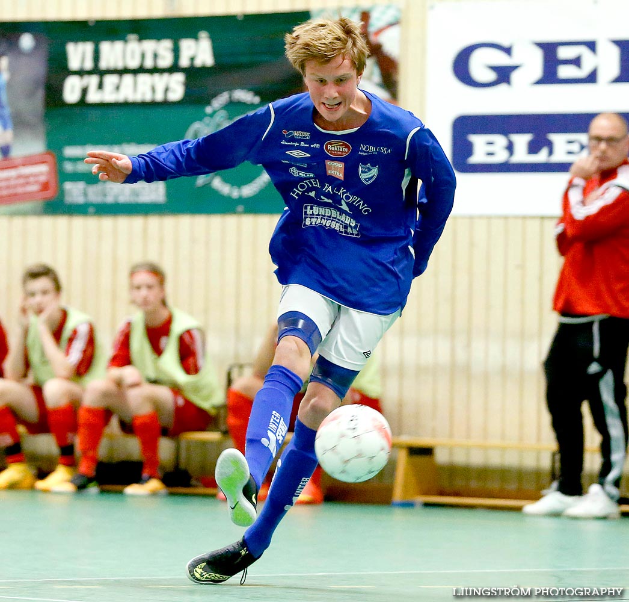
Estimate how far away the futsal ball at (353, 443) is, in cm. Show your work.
Edges: (353, 404), (353, 483)
Physical size ~ 23.3 cm
Apparent size = 483 - 404 = 79 px
Focal length ~ 2140 px
Distance from the camera = focal length * physical size / apparent size = 2140 * 23.3 / 79 = 631.2 cm
